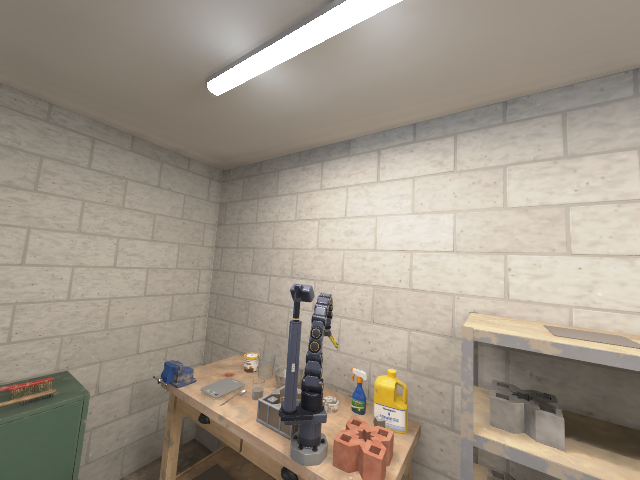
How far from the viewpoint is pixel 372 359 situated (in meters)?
1.553

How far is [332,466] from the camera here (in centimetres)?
103.2

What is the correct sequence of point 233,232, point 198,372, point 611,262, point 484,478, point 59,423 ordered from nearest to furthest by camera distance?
point 611,262 → point 484,478 → point 59,423 → point 198,372 → point 233,232

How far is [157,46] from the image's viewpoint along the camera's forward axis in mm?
1123

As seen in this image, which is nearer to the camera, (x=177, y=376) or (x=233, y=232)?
(x=177, y=376)

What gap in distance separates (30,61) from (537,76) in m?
2.429

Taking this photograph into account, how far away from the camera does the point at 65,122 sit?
1.667m

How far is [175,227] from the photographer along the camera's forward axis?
2.249 metres

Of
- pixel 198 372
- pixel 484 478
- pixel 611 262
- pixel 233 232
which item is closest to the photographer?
pixel 611 262

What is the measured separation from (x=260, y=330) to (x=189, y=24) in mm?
1929

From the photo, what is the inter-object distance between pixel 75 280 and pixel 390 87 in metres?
2.287

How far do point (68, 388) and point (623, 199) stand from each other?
2902mm

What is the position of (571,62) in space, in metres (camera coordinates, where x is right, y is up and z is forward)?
(1.058, 0.747, 1.071)

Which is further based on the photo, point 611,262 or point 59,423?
point 59,423

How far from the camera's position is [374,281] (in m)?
1.603

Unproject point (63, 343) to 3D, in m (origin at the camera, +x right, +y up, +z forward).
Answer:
(-1.668, -0.673, 1.656)

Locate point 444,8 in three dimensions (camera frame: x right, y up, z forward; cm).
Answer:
(43.3, 80.5, 88.5)

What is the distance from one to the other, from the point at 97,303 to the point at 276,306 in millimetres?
1250

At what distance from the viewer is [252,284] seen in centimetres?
220.4

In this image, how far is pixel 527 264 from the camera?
1.201 meters

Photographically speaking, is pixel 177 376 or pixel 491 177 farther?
pixel 177 376

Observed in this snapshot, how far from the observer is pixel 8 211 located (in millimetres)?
1468

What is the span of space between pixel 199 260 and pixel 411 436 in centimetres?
213.4
